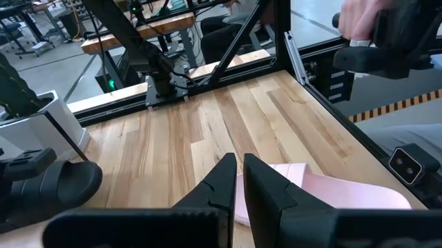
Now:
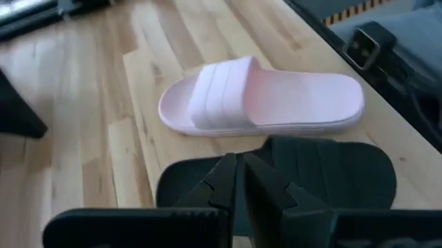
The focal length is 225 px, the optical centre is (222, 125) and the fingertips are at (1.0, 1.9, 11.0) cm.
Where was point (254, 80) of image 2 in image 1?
[307, 183]
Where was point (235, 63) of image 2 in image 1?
[292, 166]
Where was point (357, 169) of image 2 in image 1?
out of view
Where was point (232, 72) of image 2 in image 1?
[290, 173]
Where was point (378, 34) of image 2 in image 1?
[420, 157]
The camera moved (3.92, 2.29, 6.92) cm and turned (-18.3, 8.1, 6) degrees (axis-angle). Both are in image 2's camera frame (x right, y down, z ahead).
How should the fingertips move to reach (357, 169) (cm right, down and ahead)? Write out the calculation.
Same point in image 1: out of view, so can't triangulate
Depth ≈ 20.7 cm
Right of the camera ≈ 12.6 cm
Down from the camera ≈ 4.1 cm
Offset = (right, down, depth) - fingertips = (12.6, 4.1, 20.7) - (1.0, 1.9, 11.0) = (11.6, 2.2, 9.7) cm
If I closed now, would that point be between the fingertips? no
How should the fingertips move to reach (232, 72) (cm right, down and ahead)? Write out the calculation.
Same point in image 1: (290, 173)
Lens distortion: small
Without the rotation = (290, 173) rotated by (18.3, -8.1, -6) degrees = (256, 95)
Shift in x = 256 - 232 = 24 px
Pixels from centre = 256 - 222 = 34 px
Depth = (focal length × move right - pixels from centre × move ahead) / shift = (225 × 3.92 - 34 × 6.92) / 24 = (882 - 235.28) / 24 = 646.72 / 24 = 26.9 cm
Right of the camera = (x - centre x) × depth / focal length = (232 - 222) × 26.9 / 225 = 1.2 cm
Down from the camera = (y - centre y) × depth / focal length = (72 - 125) × 26.9 / 225 = -6.3 cm
Offset = (right, down, depth) - fingertips = (1.2, -6.3, 26.9) - (1.0, 1.9, 11.0) = (0.2, -8.2, 15.9) cm
If I closed now, would that point be between the fingertips? no
